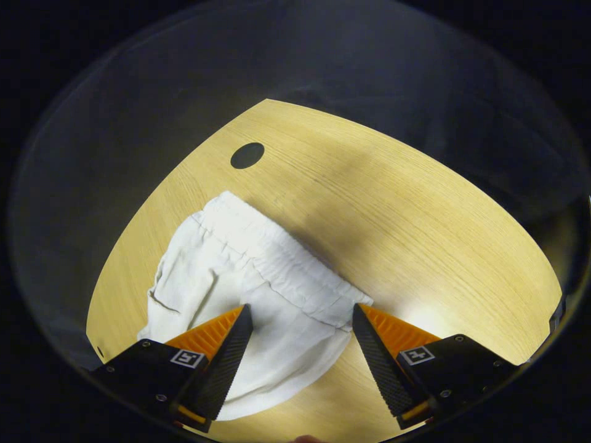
Query: How far off is the small square black-and-white marker seen at (x=186, y=358) from whoever took this picture?
Result: 0.057 meters
Query: For this image, determine the depth of the waist seen at (x=277, y=258).
Result: 0.146 meters
Query: Compute the depth of point (x=167, y=237) in camera coordinates.
Result: 0.226 meters
Query: Camera distance of point (x=401, y=346)?
Result: 0.069 meters
Query: Calculate the distance from the small square black-and-white marker seen at (x=186, y=358) to the waist seen at (x=277, y=258).
Result: 0.102 meters
Query: am i right that point (x=436, y=298) is further from camera than point (x=370, y=351)
Result: yes
